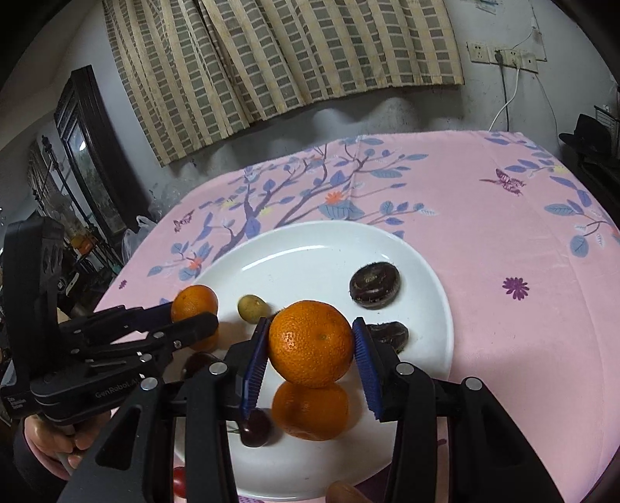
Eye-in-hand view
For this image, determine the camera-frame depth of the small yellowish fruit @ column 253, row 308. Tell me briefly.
Estimated at 204 mm.
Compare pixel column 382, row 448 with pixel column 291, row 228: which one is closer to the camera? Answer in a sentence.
Pixel column 382, row 448 is closer.
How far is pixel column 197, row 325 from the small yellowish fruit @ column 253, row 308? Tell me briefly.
Roughly 64 mm.
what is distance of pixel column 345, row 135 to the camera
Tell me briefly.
Close to 850 mm.
